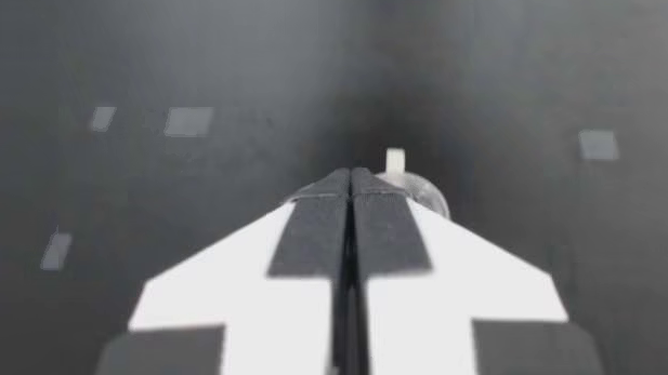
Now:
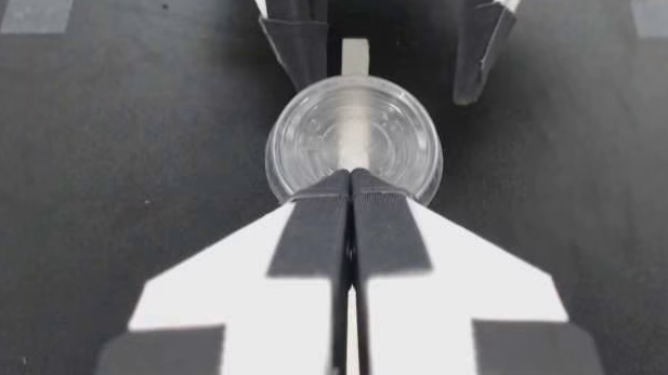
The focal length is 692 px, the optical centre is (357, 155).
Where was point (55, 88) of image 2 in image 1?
[200, 171]
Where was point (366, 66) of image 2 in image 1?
[403, 166]
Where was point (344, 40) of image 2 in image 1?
[388, 149]
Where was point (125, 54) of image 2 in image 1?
[245, 152]
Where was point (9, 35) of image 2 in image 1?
[168, 135]
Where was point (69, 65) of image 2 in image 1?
[209, 157]
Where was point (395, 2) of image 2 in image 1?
[423, 127]
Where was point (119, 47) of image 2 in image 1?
[241, 146]
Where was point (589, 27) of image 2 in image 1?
[551, 149]
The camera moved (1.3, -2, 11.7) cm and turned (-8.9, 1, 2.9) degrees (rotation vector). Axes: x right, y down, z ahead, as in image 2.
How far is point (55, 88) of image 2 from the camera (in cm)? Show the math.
Same point in image 1: (200, 171)
Lens distortion: small
Without the rotation = (200, 171) rotated by (8.9, -1, -2.9) degrees = (184, 71)
Disparity in x = 184 - 55 = 129 px
Pixels from centre = 184 - 357 = -173 px
Depth = (focal length · move right - pixels from centre · move ahead) / disparity = (692 · 1.3 - (-173) · 11.7) / 129 = (899.6 - (-2024.1)) / 129 = 2923.7 / 129 = 22.7 cm
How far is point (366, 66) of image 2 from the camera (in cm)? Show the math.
Same point in image 1: (403, 166)
Lens distortion: small
Without the rotation = (403, 166) rotated by (8.9, -1, -2.9) degrees = (389, 56)
Disparity in x = 389 - 366 = 23 px
Pixels from centre = 389 - 357 = 32 px
Depth = (focal length · move right - pixels from centre · move ahead) / disparity = (692 · 1.3 - 32 · 11.7) / 23 = (899.6 - 374.4) / 23 = 525.2 / 23 = 22.8 cm
